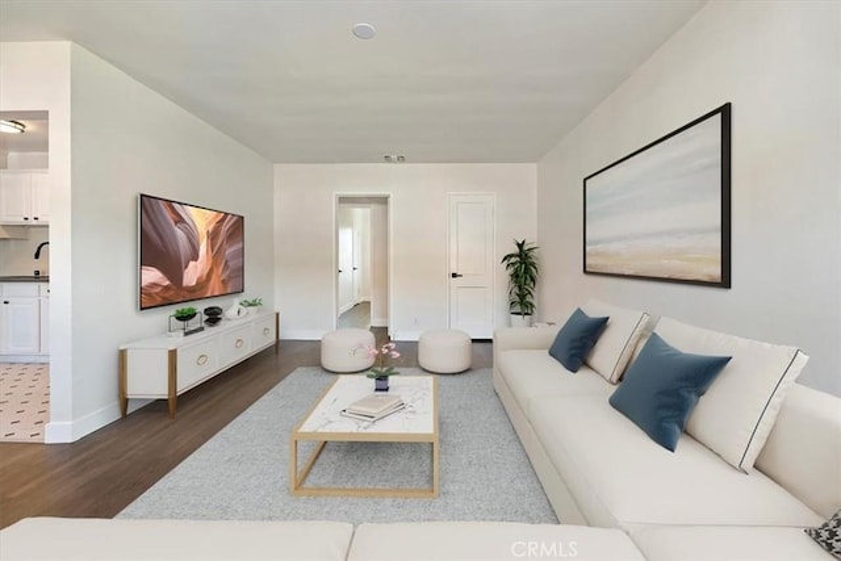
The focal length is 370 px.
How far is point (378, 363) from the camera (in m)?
2.346
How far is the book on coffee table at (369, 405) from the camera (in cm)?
202.8
